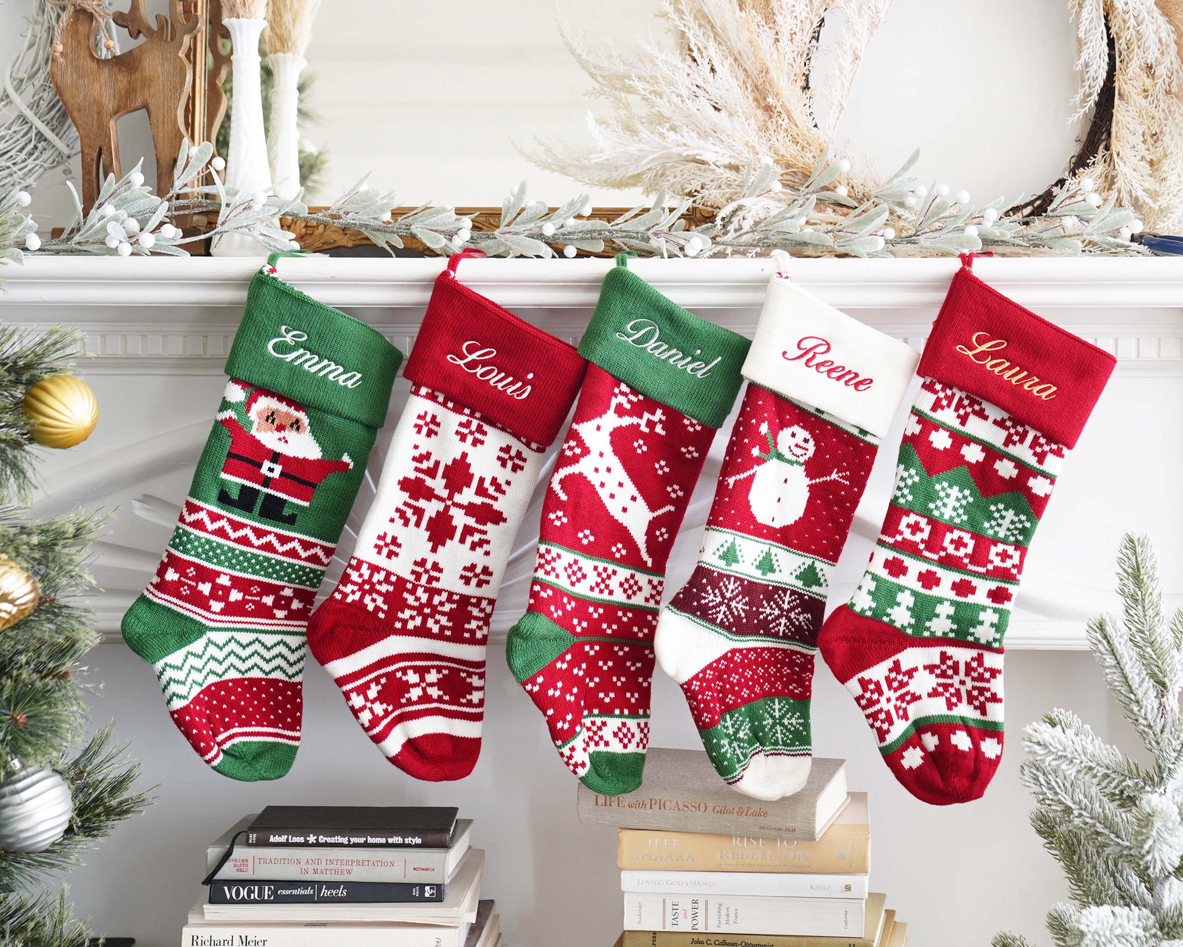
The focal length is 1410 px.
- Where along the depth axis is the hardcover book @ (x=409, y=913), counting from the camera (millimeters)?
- 1281 mm
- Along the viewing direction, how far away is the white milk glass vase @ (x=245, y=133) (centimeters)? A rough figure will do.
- 134 cm
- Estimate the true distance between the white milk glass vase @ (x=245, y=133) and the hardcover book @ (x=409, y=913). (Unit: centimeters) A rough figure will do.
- 74 cm
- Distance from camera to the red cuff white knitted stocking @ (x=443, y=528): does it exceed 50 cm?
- yes
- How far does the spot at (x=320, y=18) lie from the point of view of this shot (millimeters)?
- 1399 mm
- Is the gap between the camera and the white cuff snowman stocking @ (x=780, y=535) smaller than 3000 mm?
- yes
